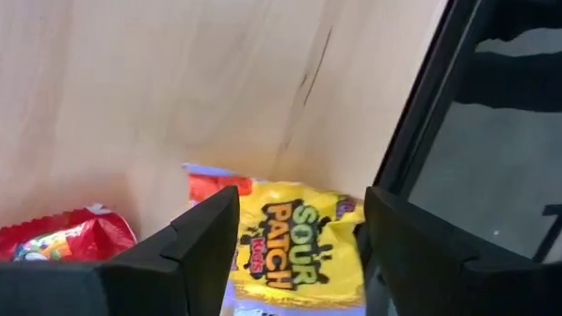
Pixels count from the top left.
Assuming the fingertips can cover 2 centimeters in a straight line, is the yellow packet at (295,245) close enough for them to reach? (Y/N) N
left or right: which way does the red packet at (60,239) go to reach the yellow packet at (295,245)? right
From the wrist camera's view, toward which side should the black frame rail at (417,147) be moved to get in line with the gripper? left
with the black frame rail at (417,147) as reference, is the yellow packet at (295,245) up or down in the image down
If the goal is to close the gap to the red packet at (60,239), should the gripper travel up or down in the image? down
